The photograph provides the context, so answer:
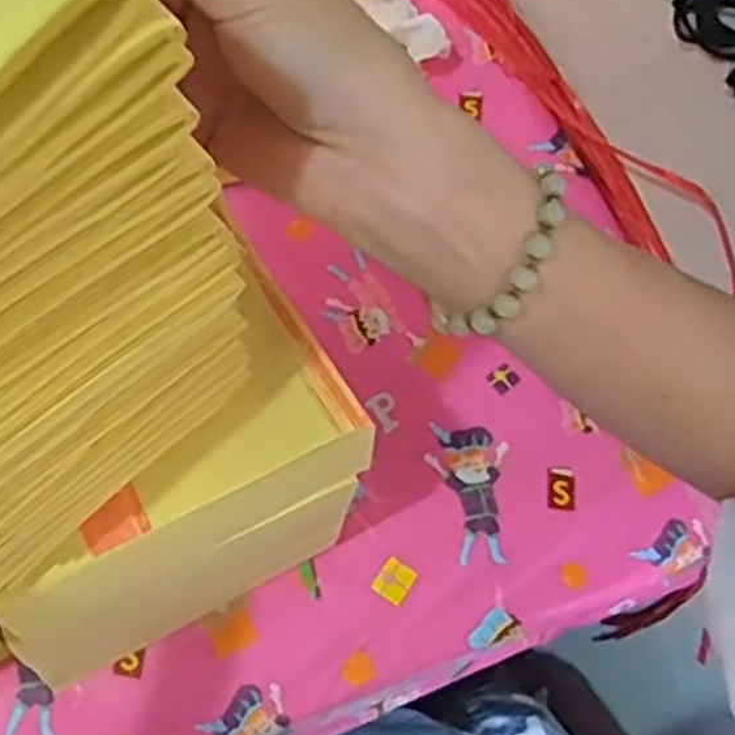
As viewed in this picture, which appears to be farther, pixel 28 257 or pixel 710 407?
pixel 710 407

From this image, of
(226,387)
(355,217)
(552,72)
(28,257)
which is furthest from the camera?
(552,72)

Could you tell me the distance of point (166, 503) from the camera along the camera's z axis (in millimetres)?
343

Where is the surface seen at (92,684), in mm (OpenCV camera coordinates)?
(-140, 159, 465)

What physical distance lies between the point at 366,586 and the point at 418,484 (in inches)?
2.48

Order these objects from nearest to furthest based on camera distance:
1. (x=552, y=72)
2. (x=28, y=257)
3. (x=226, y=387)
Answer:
(x=28, y=257)
(x=226, y=387)
(x=552, y=72)

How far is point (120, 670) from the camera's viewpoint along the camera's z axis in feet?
1.541

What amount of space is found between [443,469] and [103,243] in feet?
1.080

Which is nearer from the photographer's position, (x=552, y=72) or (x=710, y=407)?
(x=710, y=407)

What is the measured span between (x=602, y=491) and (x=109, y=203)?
0.382m

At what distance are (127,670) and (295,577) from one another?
0.098 m

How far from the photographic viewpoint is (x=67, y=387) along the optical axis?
255 mm

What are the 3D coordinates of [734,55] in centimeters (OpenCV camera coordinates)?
(17.9, -15.5, 46.9)

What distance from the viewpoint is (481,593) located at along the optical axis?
51.1 centimetres

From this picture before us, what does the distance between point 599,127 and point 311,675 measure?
1.230 feet

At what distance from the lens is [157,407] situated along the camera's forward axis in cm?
30.8

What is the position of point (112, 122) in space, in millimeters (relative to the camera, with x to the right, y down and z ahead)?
(-60, -57, 207)

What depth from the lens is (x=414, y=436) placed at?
536 mm

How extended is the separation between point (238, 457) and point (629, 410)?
147mm

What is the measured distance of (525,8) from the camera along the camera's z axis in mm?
634

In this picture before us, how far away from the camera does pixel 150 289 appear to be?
26.1 cm

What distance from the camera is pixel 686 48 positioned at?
50.0 centimetres
